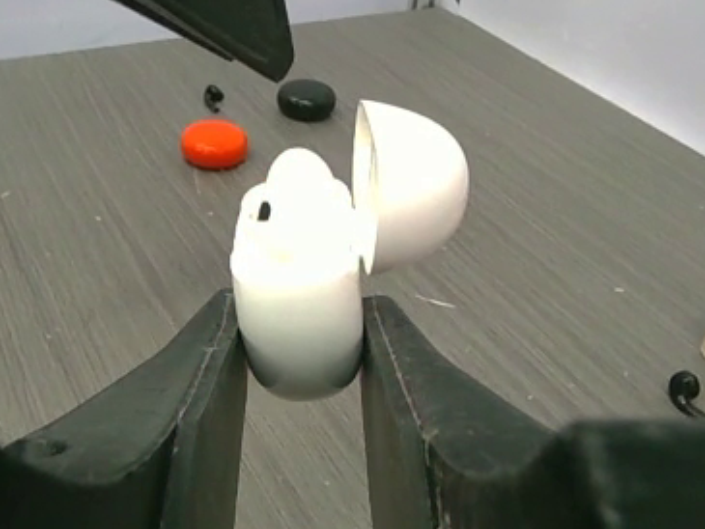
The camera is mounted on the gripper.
**Who's farther from the camera here, the spot at (221,448) or the spot at (622,49)?**
spot at (622,49)

**Who's farther from the camera here, the spot at (537,298) or the spot at (410,76)?**
spot at (410,76)

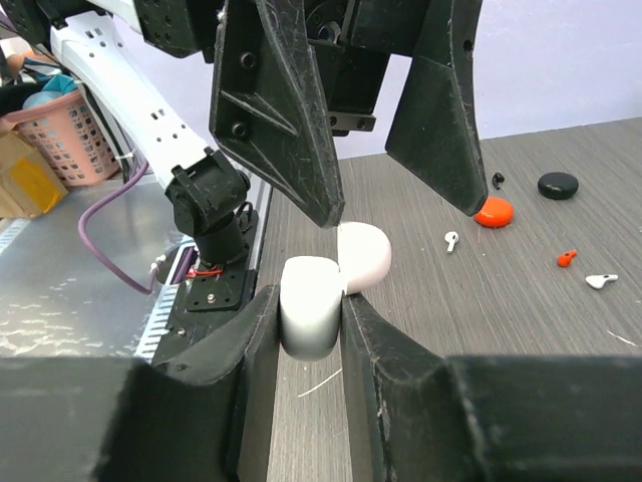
**Who's farther from the camera here, the spot at (515,457) or the spot at (186,128)?**
spot at (186,128)

**Who's farther from the camera here, the spot at (115,386) or the spot at (604,254)?**
spot at (604,254)

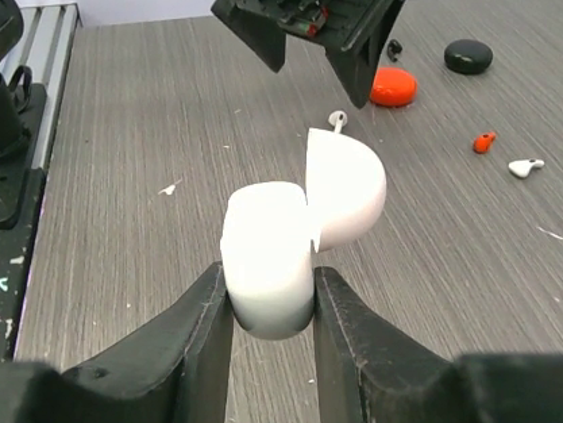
**Who's farther from the camera here, the spot at (509,315) or the spot at (280,310)?**
spot at (509,315)

**Who's farther from the camera here, the spot at (303,47) or the spot at (470,306)?**
spot at (303,47)

